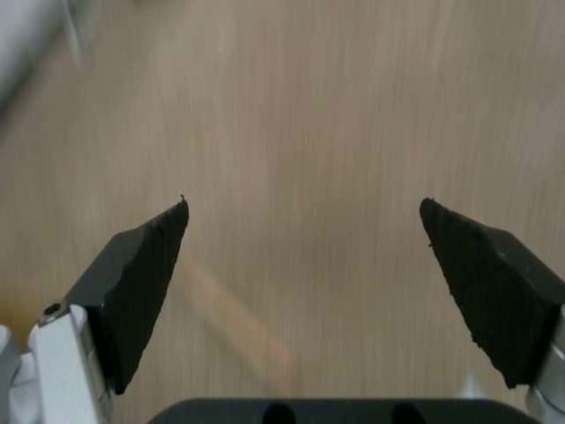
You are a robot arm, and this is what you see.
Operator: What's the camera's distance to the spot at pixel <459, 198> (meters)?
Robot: The spot at pixel <459, 198> sits about 0.286 m away.
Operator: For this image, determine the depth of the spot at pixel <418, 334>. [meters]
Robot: About 0.258 m from the camera.
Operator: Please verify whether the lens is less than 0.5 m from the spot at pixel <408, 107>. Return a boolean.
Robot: True
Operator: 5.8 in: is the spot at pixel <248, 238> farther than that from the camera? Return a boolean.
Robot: True
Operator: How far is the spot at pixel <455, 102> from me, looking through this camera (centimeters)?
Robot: Depth: 32.4 cm.
